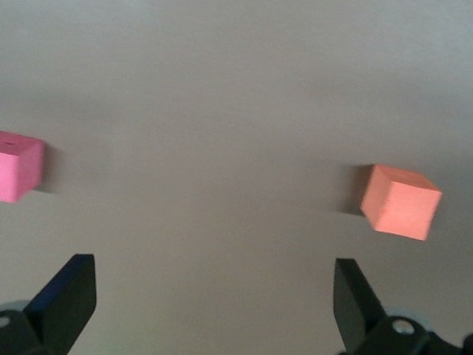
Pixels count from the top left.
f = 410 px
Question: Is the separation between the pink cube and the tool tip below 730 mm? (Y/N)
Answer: Y

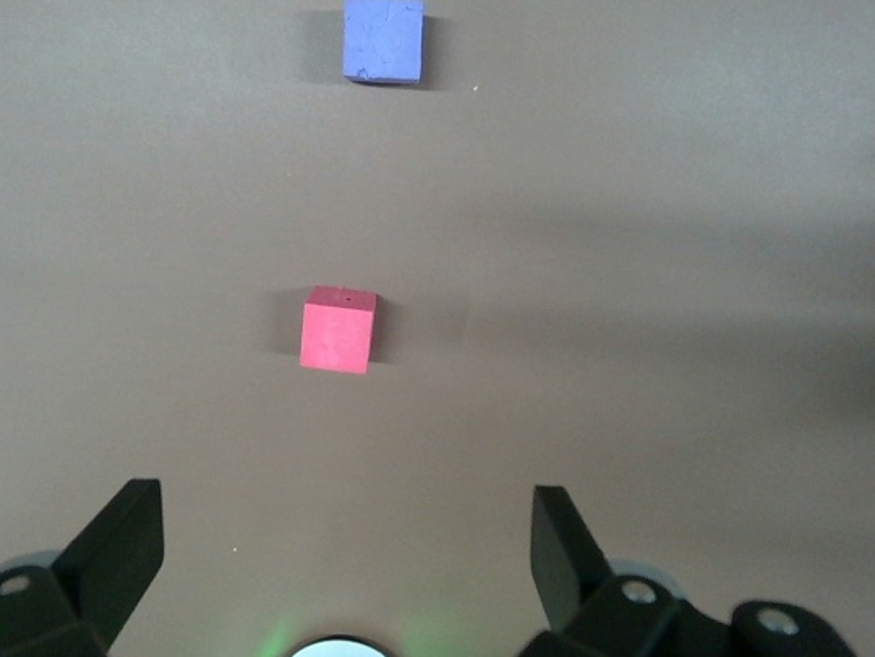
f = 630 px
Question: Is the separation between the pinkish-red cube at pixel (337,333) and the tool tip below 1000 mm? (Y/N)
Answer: Y

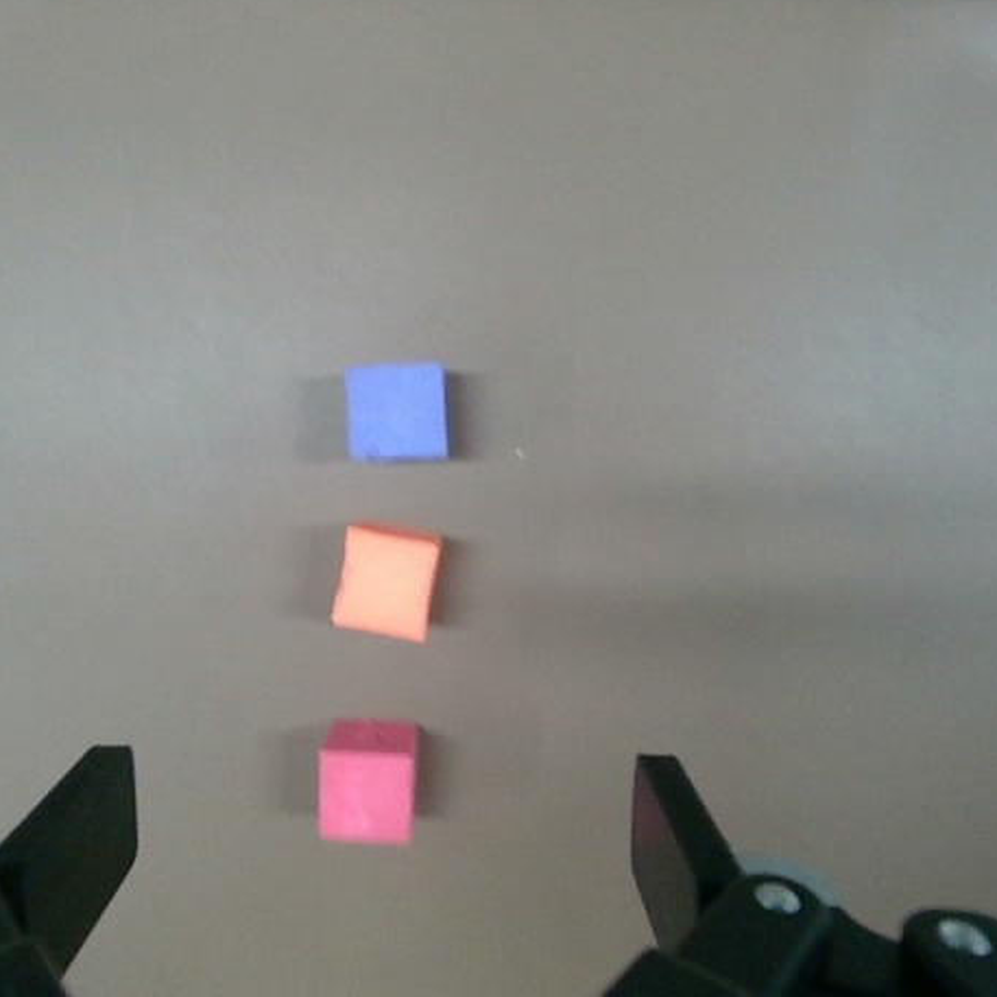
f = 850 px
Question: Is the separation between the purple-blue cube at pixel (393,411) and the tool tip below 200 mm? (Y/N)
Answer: N

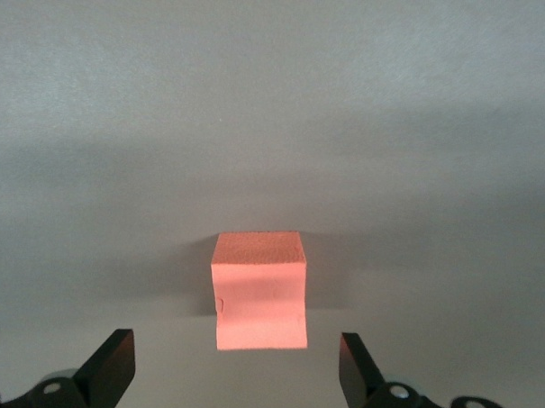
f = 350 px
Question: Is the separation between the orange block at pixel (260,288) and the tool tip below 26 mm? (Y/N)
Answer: N

